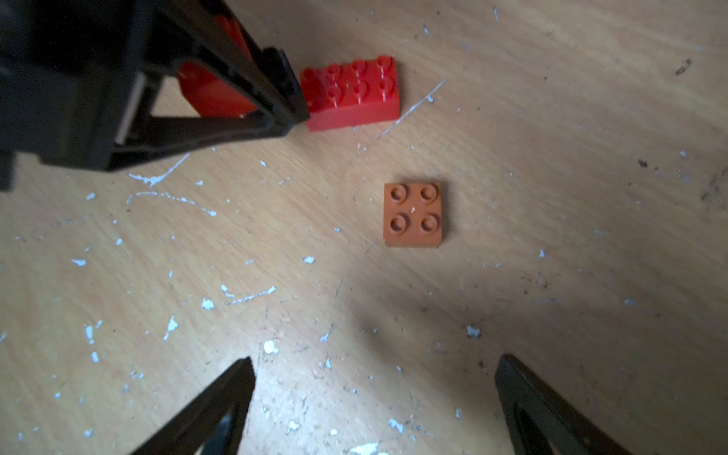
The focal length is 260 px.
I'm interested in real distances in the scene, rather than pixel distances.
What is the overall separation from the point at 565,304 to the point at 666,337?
0.157 feet

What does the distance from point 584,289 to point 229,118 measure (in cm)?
19.9

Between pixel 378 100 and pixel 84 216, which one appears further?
pixel 84 216

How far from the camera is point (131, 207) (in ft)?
0.609

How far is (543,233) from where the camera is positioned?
14.8 centimetres

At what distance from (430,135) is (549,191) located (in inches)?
3.10

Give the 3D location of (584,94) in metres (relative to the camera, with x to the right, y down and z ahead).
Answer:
(0.139, -0.079, 0.164)

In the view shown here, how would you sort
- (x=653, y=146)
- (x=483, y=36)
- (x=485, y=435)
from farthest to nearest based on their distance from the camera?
(x=483, y=36) > (x=653, y=146) > (x=485, y=435)

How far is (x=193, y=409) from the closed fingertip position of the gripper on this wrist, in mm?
55

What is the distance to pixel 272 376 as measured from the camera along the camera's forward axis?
14.8 cm

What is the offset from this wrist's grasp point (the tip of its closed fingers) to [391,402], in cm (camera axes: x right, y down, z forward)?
(1.2, 3.9, 4.3)

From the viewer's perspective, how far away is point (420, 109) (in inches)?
6.92

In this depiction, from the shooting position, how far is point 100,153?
8.2 centimetres

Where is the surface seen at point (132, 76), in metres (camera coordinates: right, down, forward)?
(-0.066, -0.039, 0.071)

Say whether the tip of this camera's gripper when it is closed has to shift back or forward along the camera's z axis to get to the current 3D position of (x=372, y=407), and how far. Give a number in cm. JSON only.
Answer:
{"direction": "forward", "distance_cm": 4.3}

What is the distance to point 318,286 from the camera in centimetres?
15.7

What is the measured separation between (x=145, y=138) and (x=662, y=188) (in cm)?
25.5

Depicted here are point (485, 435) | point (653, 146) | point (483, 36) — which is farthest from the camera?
point (483, 36)

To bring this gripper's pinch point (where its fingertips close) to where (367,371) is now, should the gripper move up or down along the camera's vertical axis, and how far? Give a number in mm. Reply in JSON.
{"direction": "down", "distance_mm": 26}

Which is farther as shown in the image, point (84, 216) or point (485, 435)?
point (84, 216)

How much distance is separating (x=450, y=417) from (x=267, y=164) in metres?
0.182

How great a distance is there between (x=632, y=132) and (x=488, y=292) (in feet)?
0.423

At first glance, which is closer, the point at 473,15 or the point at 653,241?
the point at 653,241

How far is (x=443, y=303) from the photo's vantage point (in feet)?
0.480

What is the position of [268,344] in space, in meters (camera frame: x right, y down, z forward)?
(-0.060, 0.067, 0.153)

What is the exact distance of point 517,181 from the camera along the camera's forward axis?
0.157m

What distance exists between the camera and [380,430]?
13.6 cm
